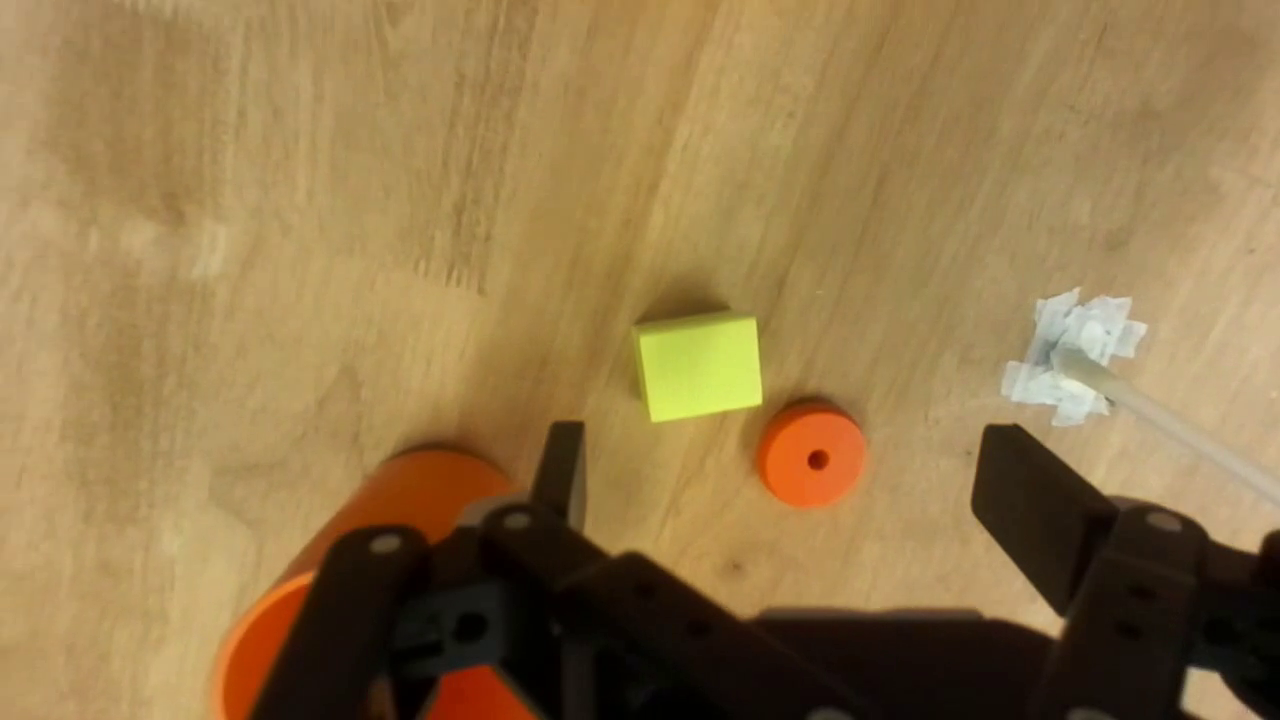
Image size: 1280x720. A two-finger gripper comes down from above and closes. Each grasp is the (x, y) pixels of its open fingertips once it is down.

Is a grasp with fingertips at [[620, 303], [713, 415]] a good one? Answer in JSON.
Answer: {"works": true}

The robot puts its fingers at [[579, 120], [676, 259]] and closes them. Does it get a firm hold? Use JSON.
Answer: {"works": false, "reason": "misses"}

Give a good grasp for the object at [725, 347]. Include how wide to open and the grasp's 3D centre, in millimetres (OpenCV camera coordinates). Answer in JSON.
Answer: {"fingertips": [[681, 271], [696, 420]], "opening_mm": 50, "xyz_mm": [14, -5, 233]}

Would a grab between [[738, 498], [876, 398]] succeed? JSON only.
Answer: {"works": true}

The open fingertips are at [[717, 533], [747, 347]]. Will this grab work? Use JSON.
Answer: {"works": false, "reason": "misses"}

